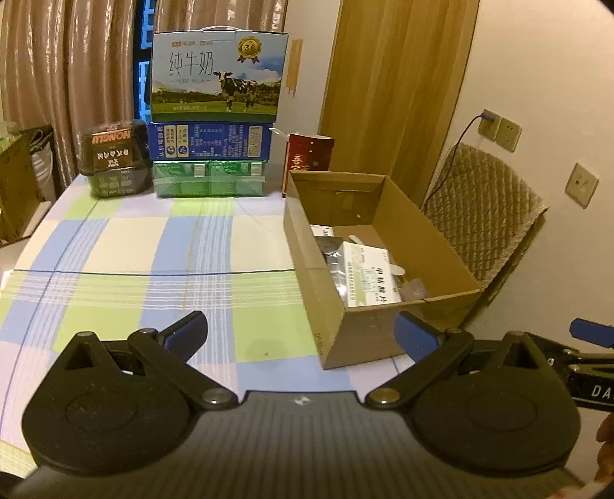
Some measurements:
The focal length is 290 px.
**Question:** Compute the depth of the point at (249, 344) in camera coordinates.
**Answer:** 37.6 cm

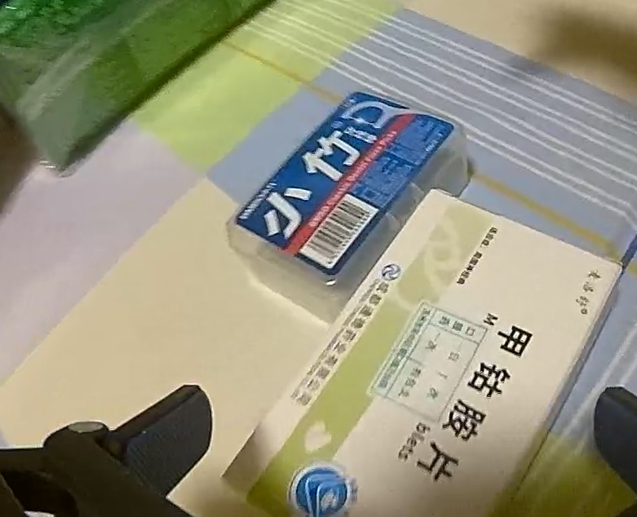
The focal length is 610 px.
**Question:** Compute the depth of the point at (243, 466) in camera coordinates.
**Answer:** 16.6 cm

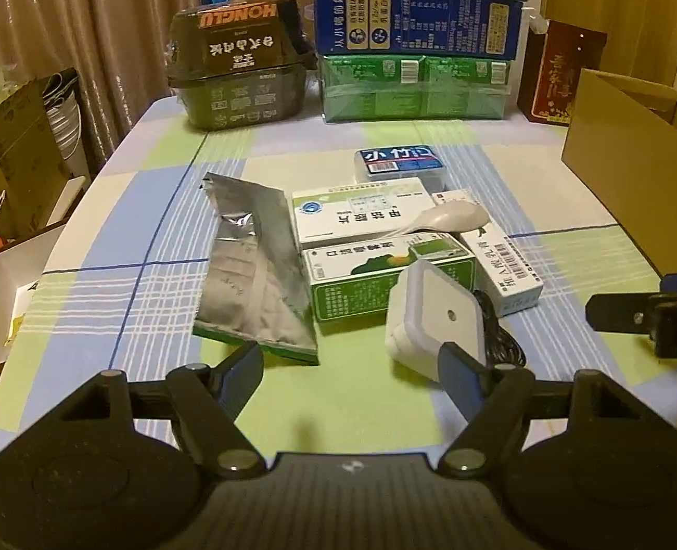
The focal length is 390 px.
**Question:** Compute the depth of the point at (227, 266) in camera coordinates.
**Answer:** 23.6 cm

